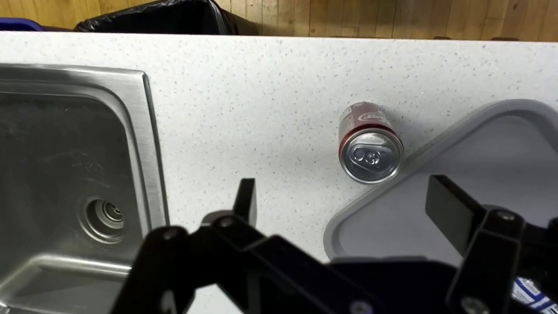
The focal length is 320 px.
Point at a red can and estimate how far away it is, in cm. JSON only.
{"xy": [371, 145], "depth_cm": 26.9}
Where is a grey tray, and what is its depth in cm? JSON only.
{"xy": [495, 154], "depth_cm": 35.3}
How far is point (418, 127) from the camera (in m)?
0.361
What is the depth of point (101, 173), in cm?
51.6
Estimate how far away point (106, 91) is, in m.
0.404
